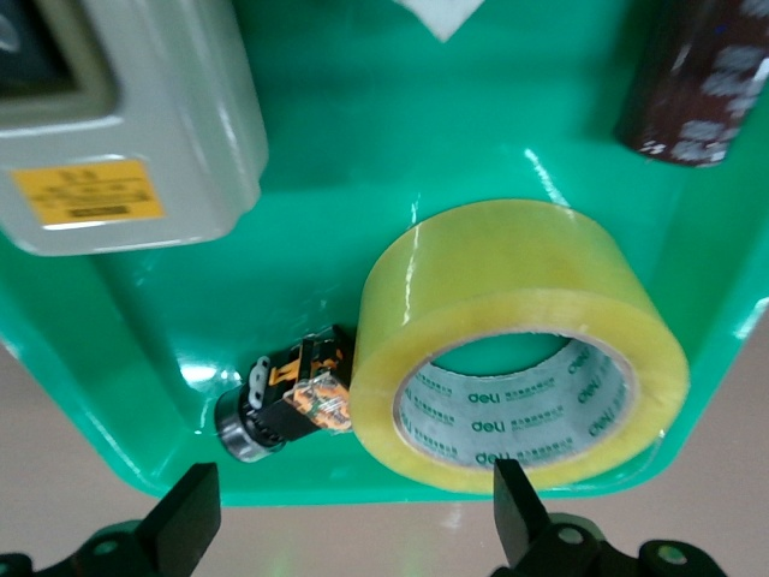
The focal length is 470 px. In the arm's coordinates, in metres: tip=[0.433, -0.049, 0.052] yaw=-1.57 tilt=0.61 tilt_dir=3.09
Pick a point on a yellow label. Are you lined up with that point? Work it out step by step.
Yellow label: pixel (90, 191)
Going straight down, the gripper lands at: (361, 442)
Gap right in the picture ≈ -0.055 m
Gap up in the picture ≈ 0.105 m
Picture right, in the arm's axes = (cos(yaw), sin(yaw)) = (cos(-1.57), sin(-1.57)) = (0.001, -1.000)
Picture up, in the arm's axes = (-sin(yaw), cos(yaw)) = (1.000, 0.001)
Move = gap right × picture right + gap up × picture up = -0.055 × (0.001, -1.000) + 0.105 × (1.000, 0.001) = (0.105, 0.055) m
Target = tip + move = (0.433, -0.049) + (0.105, 0.055) = (0.538, 0.006) m
Distance to move = √(0.105² + 0.055²) = 0.119 m
Lined up (within 0.02 m)? 0.119 ≥ 0.02, so no
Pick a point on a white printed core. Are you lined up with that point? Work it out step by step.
White printed core: pixel (517, 349)
Going straight down, the gripper lands at: (361, 442)
Gap right in the picture ≈ 0.066 m
Gap up in the picture ≈ -0.001 m
Picture right, in the arm's axes = (cos(yaw), sin(yaw)) = (cos(-1.57), sin(-1.57)) = (0.001, -1.000)
Picture up, in the arm's axes = (-sin(yaw), cos(yaw)) = (1.000, 0.001)
Move = gap right × picture right + gap up × picture up = 0.066 × (0.001, -1.000) + (-0.001) × (1.000, 0.001) = (-0.001, -0.066) m
Target = tip + move = (0.433, -0.049) + (-0.001, -0.066) = (0.432, -0.115) m
Distance to move = √((-0.001)² + (-0.066)²) = 0.066 m
Lined up (within 0.02 m)? 0.066 ≥ 0.02, so no
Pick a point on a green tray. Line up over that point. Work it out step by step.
Green tray: pixel (362, 158)
Going straight down, the gripper lands at: (361, 442)
Gap right in the picture ≈ 0.002 m
Gap up in the picture ≈ 0.090 m
Picture right, in the arm's axes = (cos(yaw), sin(yaw)) = (cos(-1.57), sin(-1.57)) = (0.001, -1.000)
Picture up, in the arm's axes = (-sin(yaw), cos(yaw)) = (1.000, 0.001)
Move = gap right × picture right + gap up × picture up = 0.002 × (0.001, -1.000) + 0.090 × (1.000, 0.001) = (0.090, -0.002) m
Target = tip + move = (0.433, -0.049) + (0.090, -0.002) = (0.523, -0.051) m
Distance to move = √(0.090² + (-0.002)²) = 0.090 m
Lined up to begin with (within 0.02 m)? 0.090 ≥ 0.02, so no
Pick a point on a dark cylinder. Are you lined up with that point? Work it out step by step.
Dark cylinder: pixel (703, 84)
Going straight down, the gripper lands at: (361, 442)
Gap right in the picture ≈ 0.088 m
Gap up in the picture ≈ 0.119 m
Picture right, in the arm's axes = (cos(yaw), sin(yaw)) = (cos(-1.57), sin(-1.57)) = (0.001, -1.000)
Picture up, in the arm's axes = (-sin(yaw), cos(yaw)) = (1.000, 0.001)
Move = gap right × picture right + gap up × picture up = 0.088 × (0.001, -1.000) + 0.119 × (1.000, 0.001) = (0.119, -0.088) m
Target = tip + move = (0.433, -0.049) + (0.119, -0.088) = (0.552, -0.137) m
Distance to move = √(0.119² + (-0.088)²) = 0.148 m
Lined up (within 0.02 m)? 0.148 ≥ 0.02, so no
